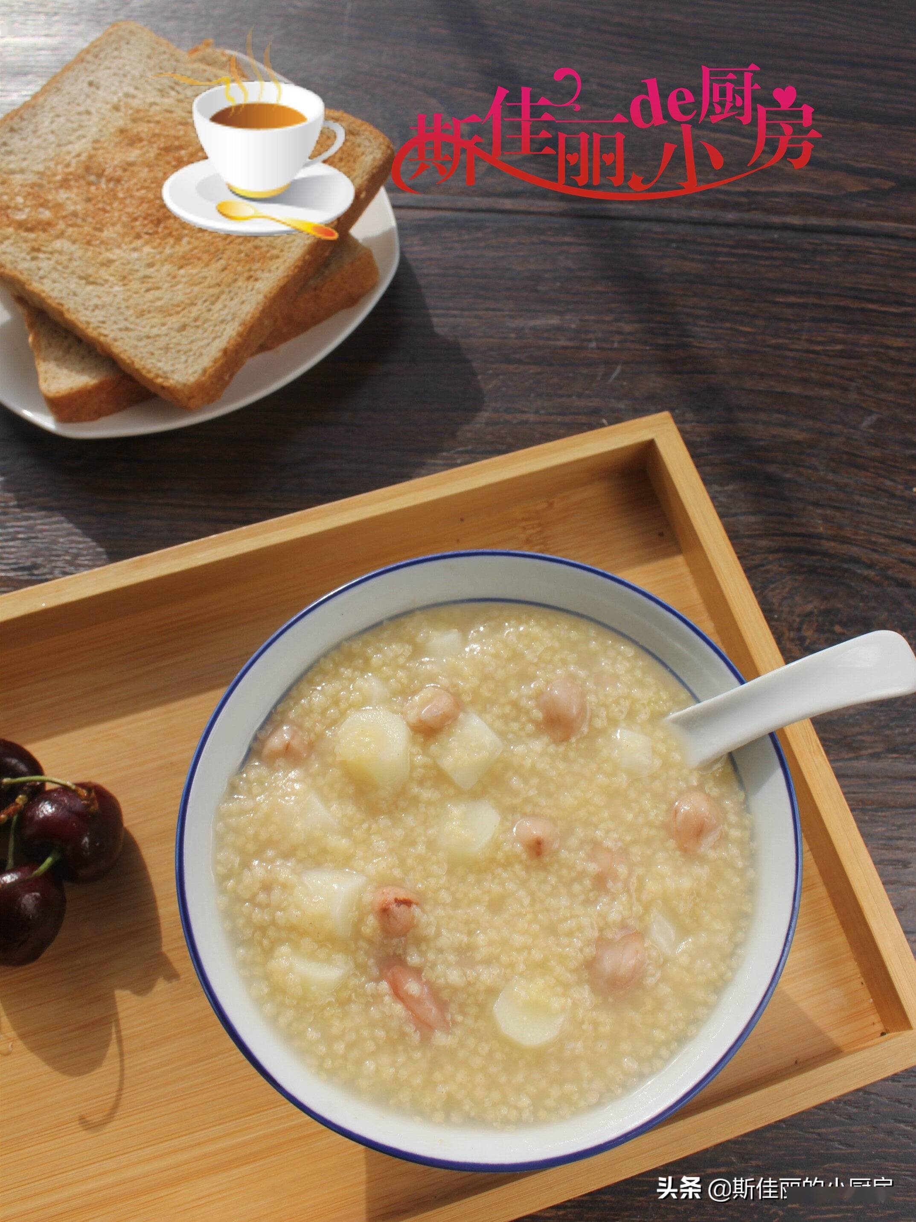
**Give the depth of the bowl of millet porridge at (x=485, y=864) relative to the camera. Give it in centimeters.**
32.0 cm

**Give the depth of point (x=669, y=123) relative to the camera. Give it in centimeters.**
46.0 cm

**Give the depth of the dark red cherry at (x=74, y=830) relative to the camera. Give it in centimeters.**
32.3 cm

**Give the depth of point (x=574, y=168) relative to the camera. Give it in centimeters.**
45.1 cm

